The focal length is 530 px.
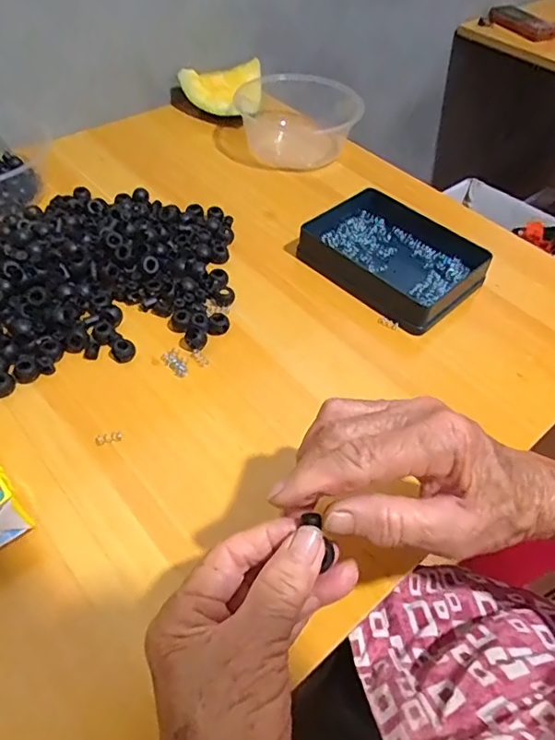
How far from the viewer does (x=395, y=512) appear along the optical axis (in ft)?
0.79

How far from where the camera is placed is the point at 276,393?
15.91 inches

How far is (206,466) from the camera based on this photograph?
360 millimetres

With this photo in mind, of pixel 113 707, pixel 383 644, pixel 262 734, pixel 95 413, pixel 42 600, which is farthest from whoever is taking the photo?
pixel 95 413

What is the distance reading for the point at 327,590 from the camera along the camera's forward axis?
0.25 meters

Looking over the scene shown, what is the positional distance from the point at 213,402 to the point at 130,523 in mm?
104

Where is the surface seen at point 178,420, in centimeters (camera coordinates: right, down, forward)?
(-7.1, 3.6, 38.2)

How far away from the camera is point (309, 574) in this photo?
234 millimetres

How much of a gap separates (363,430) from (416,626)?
0.565 feet

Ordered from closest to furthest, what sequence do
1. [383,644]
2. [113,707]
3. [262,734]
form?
[262,734] < [113,707] < [383,644]

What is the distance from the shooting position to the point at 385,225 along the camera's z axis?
0.53 m

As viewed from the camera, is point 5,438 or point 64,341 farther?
point 64,341

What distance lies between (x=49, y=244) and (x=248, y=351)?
0.654ft

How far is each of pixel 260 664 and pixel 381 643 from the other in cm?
16.8

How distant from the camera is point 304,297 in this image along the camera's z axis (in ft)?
1.55

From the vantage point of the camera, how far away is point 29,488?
34.2 centimetres

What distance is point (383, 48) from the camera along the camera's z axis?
0.95 meters

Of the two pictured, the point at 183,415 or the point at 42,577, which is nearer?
the point at 42,577

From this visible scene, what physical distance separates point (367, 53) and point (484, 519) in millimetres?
967

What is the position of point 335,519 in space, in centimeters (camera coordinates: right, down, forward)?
(2.6, 6.8, 24.3)

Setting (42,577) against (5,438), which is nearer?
(42,577)

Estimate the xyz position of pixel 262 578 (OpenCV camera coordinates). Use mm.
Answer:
(-7, 91, 232)

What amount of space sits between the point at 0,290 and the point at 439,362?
354 millimetres
